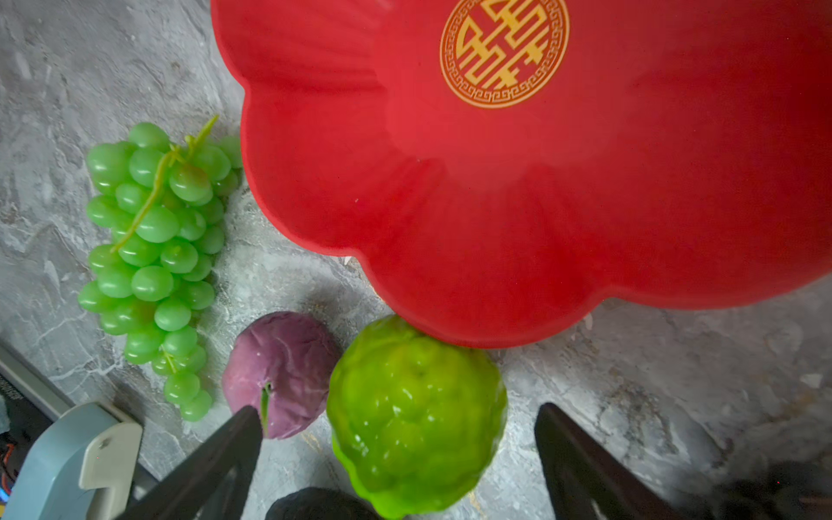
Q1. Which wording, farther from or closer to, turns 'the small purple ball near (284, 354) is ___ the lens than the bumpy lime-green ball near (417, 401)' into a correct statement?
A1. farther from

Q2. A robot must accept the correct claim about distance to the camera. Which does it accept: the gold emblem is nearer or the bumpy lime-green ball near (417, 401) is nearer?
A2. the bumpy lime-green ball is nearer

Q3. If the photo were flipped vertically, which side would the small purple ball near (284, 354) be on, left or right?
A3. left

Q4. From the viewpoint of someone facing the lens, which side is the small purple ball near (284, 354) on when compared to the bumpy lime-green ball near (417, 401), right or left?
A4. right

